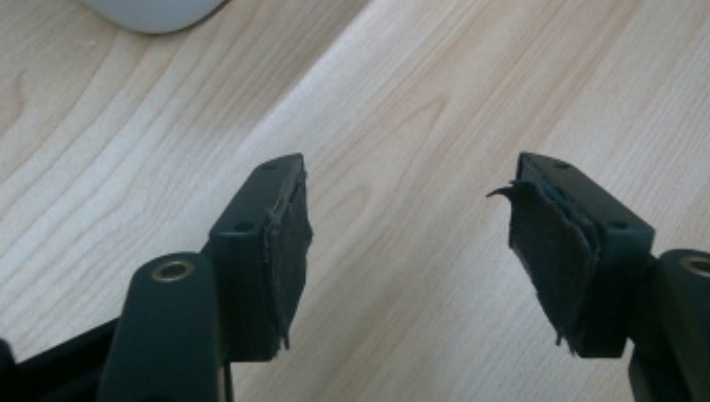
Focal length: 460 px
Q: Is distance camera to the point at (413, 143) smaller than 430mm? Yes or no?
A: Yes
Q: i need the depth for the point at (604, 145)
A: 176mm
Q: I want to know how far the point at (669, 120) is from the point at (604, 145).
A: 32mm
